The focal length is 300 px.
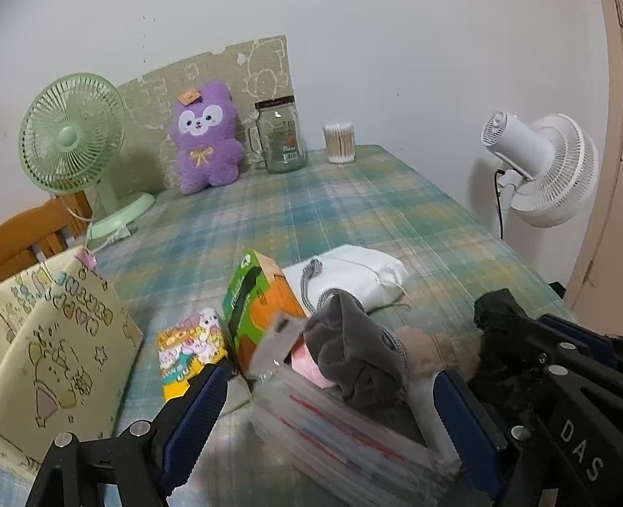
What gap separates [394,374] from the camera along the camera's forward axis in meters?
0.117

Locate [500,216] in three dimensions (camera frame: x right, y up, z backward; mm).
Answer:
(429, 97, -586)

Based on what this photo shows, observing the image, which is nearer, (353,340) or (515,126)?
(353,340)

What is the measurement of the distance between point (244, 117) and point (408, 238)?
46.8 cm

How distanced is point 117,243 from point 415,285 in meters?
0.461

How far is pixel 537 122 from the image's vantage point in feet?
1.721

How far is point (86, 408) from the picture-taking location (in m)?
0.127

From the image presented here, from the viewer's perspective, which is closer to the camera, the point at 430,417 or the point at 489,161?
the point at 430,417

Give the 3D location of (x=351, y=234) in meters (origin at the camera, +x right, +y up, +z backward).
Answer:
(0.041, 0.019, -0.306)

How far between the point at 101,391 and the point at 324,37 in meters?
0.671

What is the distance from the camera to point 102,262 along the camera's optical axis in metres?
0.378

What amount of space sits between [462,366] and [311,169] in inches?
17.36

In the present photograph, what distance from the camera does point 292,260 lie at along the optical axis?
0.285 metres

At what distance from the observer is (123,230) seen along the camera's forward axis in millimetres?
431

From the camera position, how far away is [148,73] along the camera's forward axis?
1.602 feet

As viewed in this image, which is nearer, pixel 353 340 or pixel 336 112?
pixel 353 340

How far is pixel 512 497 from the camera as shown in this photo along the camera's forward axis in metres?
0.036

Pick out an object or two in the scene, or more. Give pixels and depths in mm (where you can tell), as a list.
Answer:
- plaid table (325,200): 393 mm
- white pouch (359,273): 201 mm
- printed fabric bin (49,361)
- grey cloth (353,355): 118 mm
